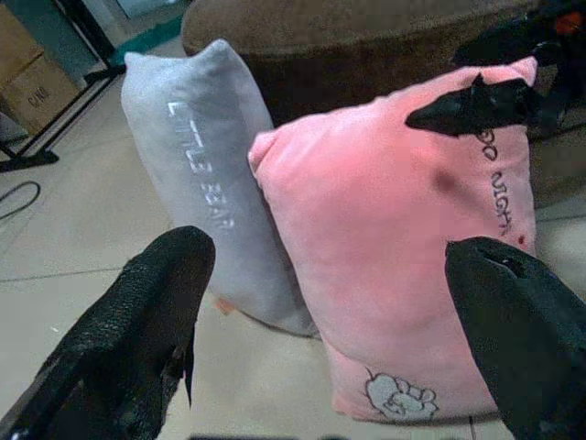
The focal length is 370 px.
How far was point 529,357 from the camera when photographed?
0.222 feet

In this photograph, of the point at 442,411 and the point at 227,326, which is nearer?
the point at 442,411

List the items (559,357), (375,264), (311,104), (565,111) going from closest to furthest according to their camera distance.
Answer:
(559,357) < (565,111) < (375,264) < (311,104)

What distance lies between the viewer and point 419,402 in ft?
1.361

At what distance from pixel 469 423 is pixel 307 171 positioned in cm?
35.6

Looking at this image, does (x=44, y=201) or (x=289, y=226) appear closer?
(x=289, y=226)

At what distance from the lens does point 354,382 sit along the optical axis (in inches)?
17.27

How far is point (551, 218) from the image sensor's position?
564 millimetres

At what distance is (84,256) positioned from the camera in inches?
35.01

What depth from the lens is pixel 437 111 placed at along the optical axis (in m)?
0.254

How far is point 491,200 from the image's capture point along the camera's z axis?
0.314 metres

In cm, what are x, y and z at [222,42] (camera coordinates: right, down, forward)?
(-7.2, -16.5, 34.4)

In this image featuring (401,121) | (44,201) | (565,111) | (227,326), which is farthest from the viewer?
(44,201)

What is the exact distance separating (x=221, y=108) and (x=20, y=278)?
86.4 centimetres

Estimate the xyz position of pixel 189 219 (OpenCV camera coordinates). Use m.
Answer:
(-0.135, -0.001, 0.460)

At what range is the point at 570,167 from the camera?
45.5 cm

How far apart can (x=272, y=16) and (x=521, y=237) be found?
32.8cm

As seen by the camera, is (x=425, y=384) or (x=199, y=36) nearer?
(x=425, y=384)

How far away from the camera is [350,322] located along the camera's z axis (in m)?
0.396

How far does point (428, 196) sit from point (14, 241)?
1.179 meters

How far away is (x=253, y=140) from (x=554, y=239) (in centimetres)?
45.8

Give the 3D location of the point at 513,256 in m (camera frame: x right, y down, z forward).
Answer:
(0.046, 0.008, 0.081)

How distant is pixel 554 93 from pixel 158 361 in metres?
0.247
